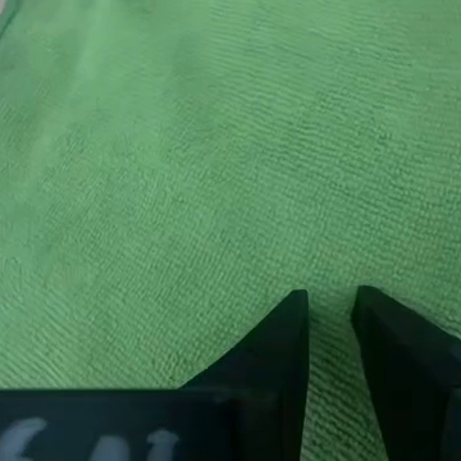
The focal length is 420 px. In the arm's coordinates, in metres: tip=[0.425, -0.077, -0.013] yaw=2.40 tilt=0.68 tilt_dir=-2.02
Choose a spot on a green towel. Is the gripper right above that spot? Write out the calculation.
Green towel: pixel (327, 243)
Where the gripper would land: (331, 307)
Error right in the picture: about 0.000 m
Error up in the picture: about 0.016 m
Picture right, in the arm's axes = (cos(yaw), sin(yaw)) = (cos(2.40), sin(2.40)) = (-0.737, 0.675)
Picture up, in the arm's axes = (-sin(yaw), cos(yaw)) = (-0.675, -0.737)
Move = error right * picture right + error up * picture up = 0.000 * (-0.737, 0.675) + 0.016 * (-0.675, -0.737) = (-0.011, -0.012) m
Goal = tip + move = (0.425, -0.077) + (-0.011, -0.012) = (0.414, -0.089) m
Length of the move = sqrt((-0.011)^2 + (-0.012)^2) = 0.016 m
Lined up (within 0.02 m)? 0.016 < 0.02, so yes
